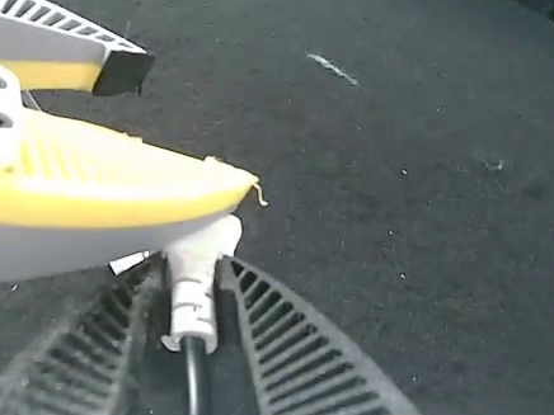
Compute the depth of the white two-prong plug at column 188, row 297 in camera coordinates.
About 11.9 centimetres.
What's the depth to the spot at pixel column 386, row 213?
About 27.9 centimetres.
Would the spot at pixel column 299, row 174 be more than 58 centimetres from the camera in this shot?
No.
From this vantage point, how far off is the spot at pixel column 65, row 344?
About 9.5 centimetres.
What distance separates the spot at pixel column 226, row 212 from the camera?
About 12.7 centimetres.
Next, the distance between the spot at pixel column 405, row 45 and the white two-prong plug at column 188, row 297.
About 29.7 centimetres.
